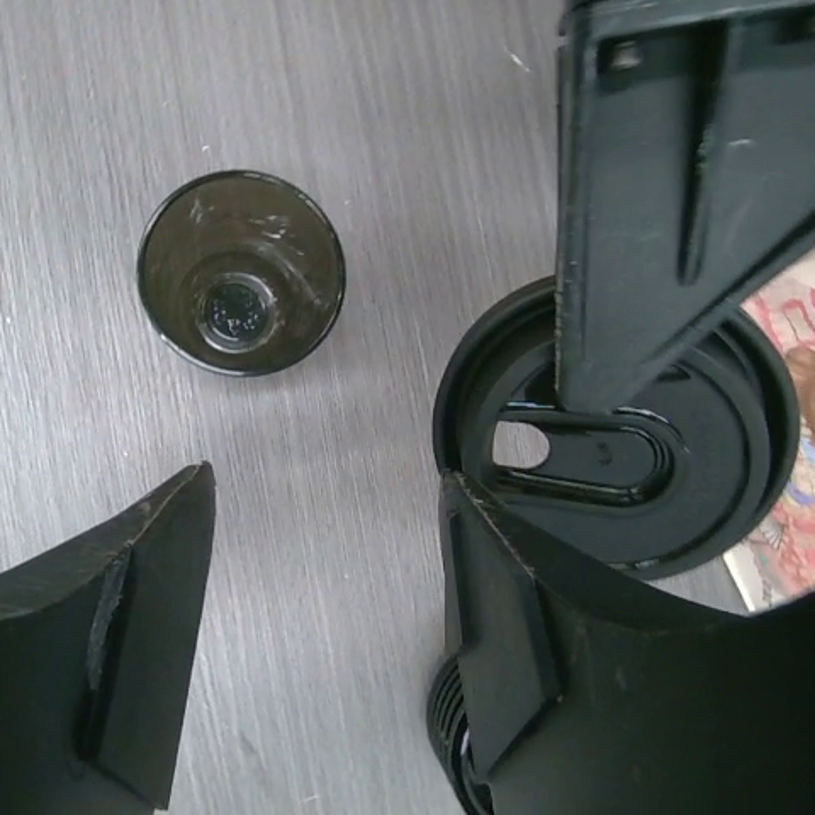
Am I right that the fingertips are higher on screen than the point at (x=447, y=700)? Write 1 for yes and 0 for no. 1
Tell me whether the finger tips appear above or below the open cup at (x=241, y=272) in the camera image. below
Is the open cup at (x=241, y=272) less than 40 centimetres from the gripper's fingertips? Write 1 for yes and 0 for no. 1
